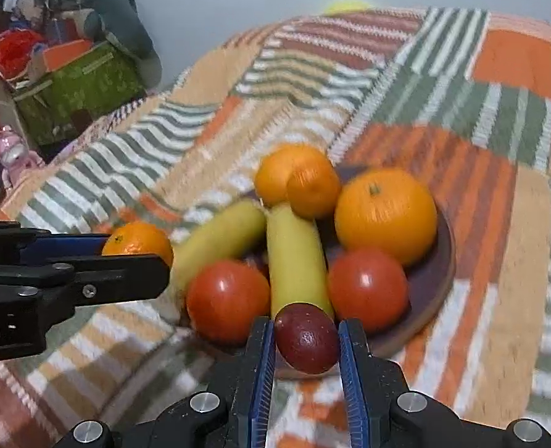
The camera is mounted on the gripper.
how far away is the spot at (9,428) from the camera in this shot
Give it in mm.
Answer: 194 millimetres.
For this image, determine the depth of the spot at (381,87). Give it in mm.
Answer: 427 millimetres.
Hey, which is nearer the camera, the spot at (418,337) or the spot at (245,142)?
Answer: The spot at (418,337).
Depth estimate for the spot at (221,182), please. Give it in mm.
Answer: 390 millimetres.
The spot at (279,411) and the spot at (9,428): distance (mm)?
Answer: 199 millimetres.
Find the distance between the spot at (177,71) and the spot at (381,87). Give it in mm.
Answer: 1405 millimetres.
